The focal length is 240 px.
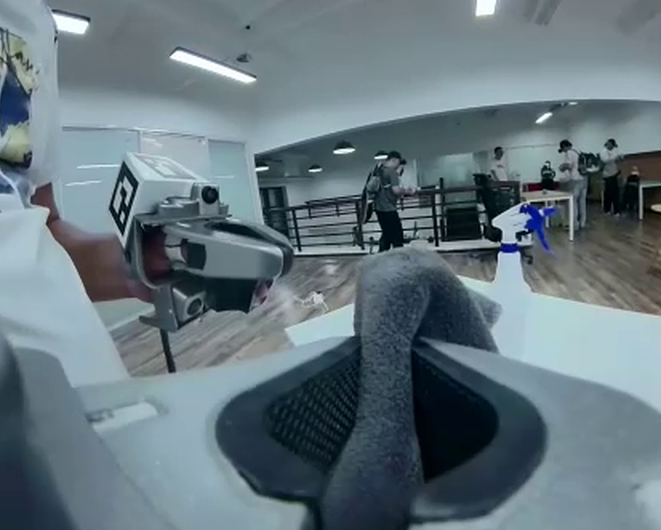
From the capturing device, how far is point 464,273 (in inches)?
100.57

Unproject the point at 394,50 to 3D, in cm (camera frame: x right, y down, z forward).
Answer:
(78.2, -307.5, 256.2)

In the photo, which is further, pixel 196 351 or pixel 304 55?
pixel 304 55

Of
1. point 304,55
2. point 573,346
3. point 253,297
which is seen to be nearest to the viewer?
point 253,297

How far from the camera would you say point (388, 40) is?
2.52 m

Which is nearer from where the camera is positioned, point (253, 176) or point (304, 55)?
point (304, 55)

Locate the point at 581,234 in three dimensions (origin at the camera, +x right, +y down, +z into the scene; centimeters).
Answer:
(395.5, -29.9, 257.0)

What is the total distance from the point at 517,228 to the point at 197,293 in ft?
1.50

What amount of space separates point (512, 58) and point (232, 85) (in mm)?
4603

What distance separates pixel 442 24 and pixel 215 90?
3761 mm

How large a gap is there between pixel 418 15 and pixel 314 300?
3.97m

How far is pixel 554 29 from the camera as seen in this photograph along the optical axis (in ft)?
4.58

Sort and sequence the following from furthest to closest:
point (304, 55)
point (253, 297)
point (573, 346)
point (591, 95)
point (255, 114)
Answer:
point (255, 114) > point (304, 55) > point (591, 95) > point (573, 346) > point (253, 297)

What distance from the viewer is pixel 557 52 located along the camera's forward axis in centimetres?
153.8

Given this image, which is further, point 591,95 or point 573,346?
point 591,95

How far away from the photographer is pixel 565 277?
174.4cm

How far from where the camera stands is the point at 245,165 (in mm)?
4291

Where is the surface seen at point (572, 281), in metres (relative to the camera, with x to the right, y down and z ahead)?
(2.301, 0.278, 1.662)

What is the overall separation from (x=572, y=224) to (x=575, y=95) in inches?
76.43

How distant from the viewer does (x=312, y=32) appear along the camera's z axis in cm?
258.3

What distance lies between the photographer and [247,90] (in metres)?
3.84

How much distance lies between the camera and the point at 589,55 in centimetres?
129.1

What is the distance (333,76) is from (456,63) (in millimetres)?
1913
